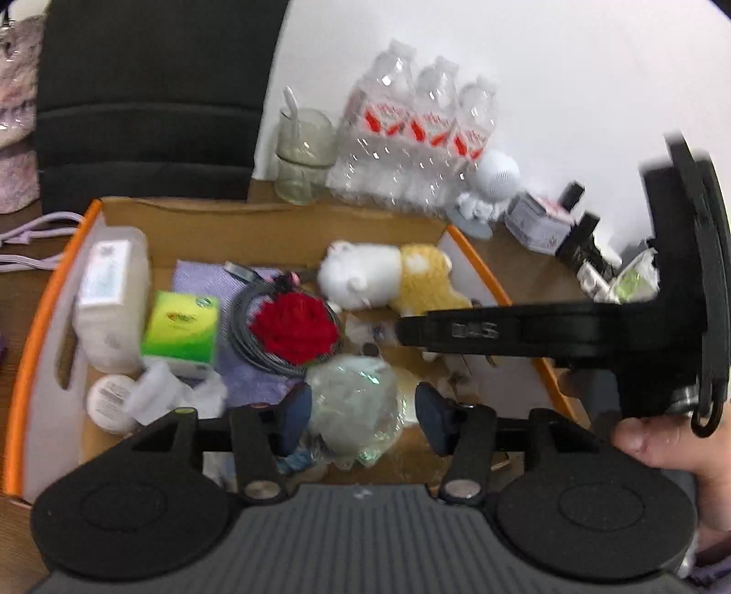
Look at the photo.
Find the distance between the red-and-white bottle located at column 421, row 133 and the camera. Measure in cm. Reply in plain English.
37.5 centimeters, roughly.
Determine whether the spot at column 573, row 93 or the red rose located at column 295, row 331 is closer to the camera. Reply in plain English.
The red rose located at column 295, row 331 sits closer.
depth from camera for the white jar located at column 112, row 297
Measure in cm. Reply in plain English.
Looks like 15.6 centimeters.
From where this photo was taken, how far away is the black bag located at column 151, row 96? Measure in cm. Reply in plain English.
21.8 centimeters or so.
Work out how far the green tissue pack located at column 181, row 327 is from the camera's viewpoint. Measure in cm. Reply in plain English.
Close to 19.9 centimeters.
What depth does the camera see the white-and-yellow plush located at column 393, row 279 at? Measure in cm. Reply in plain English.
Estimated at 28.0 centimeters.
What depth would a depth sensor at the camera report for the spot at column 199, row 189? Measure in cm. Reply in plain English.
It's 30.1 centimeters away.
